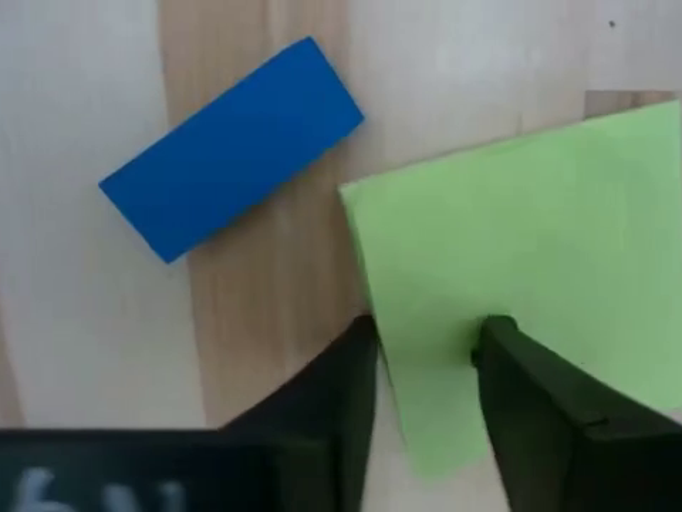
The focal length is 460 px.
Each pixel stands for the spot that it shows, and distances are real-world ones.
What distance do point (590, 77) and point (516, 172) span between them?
0.02 meters

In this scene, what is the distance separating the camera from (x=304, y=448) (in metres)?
0.05

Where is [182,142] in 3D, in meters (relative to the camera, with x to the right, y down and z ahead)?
(-0.026, -0.019, 0.079)

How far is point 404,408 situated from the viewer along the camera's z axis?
10.4cm

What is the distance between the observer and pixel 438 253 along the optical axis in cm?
9.4

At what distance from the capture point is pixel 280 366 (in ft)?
0.32

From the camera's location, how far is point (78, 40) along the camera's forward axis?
0.244 ft

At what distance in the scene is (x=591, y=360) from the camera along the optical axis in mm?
107

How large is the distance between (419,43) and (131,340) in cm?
7.6

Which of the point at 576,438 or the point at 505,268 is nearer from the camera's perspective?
the point at 576,438

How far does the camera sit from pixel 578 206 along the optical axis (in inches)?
3.73

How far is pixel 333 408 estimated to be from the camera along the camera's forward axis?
6.4cm

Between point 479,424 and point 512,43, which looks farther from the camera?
point 479,424

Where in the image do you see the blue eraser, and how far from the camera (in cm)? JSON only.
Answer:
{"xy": [232, 147], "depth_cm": 8.1}

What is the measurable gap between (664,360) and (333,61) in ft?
0.35

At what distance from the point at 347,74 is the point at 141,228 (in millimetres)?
45

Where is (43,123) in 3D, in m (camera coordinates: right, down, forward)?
(-0.047, -0.021, 0.077)
